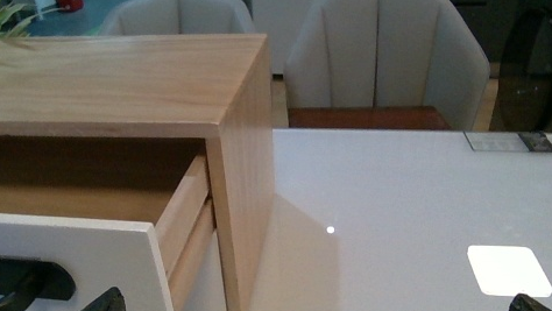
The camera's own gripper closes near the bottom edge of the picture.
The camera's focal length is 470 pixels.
Please say if the drawer seen at column 57, row 251 is on the left or right of the tool.
The drawer seen at column 57, row 251 lies to the gripper's left.
